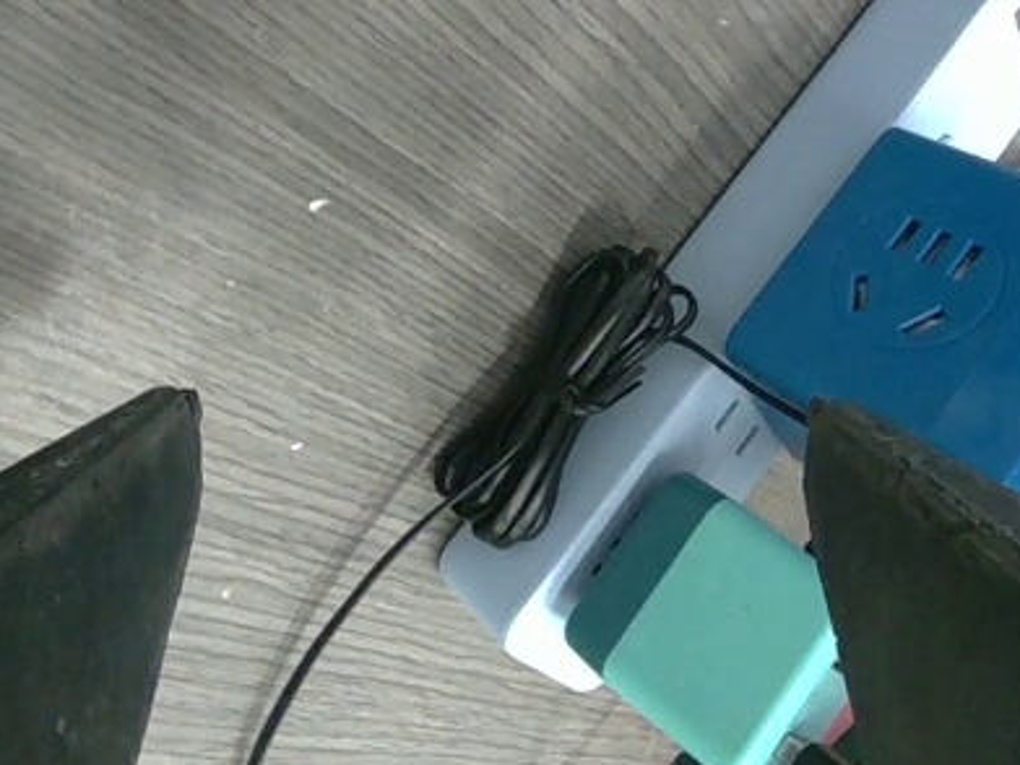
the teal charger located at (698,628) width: 50 mm
